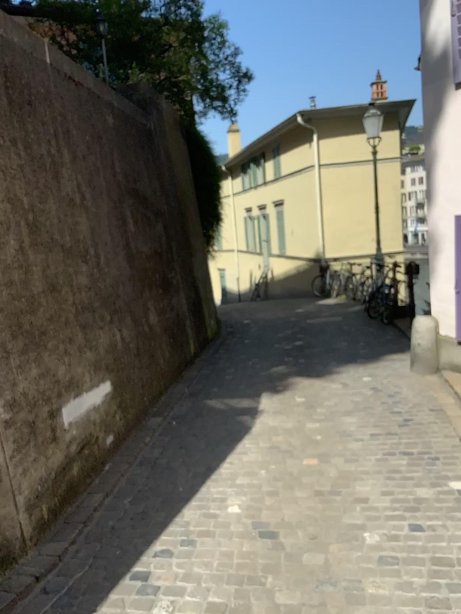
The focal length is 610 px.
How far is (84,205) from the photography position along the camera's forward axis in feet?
15.1

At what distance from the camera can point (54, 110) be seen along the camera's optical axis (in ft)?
14.1

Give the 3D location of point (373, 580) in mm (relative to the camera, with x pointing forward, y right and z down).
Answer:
(2461, 587, 1122)

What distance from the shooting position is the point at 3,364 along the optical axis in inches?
113

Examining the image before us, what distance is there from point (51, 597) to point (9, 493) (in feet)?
1.68

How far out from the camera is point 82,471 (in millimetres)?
3628

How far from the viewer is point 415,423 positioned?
4497 millimetres

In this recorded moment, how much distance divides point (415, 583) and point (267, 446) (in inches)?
74.1

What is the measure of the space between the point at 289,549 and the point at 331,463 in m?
1.16

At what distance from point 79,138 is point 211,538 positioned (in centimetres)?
329

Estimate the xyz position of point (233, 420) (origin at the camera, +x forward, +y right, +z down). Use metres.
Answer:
(4.90, 0.03, 0.93)

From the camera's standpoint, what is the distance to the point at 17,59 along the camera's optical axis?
3.77m

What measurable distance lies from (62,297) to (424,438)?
8.55ft

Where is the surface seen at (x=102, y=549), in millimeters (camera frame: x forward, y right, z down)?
(2865, -616, 1164)

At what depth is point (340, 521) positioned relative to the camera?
9.84 ft

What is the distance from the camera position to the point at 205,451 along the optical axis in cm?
422

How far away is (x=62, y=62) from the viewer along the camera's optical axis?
15.5 feet

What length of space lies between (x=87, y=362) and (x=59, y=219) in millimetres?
968
